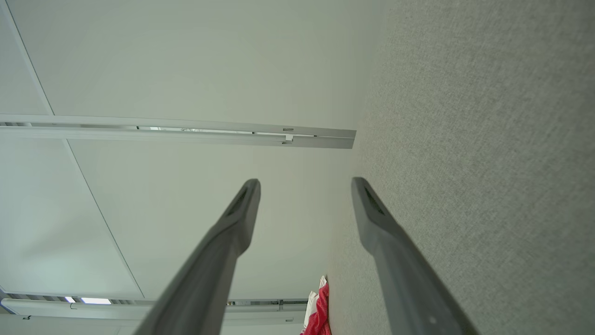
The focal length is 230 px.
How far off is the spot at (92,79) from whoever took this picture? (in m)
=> 0.683 metres
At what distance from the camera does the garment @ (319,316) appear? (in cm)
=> 57.9 centimetres
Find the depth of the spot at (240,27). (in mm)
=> 626 millimetres
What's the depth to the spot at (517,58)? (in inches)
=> 5.2 inches
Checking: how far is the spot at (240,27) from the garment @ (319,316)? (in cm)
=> 80.2 centimetres
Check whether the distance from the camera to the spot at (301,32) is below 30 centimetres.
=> No
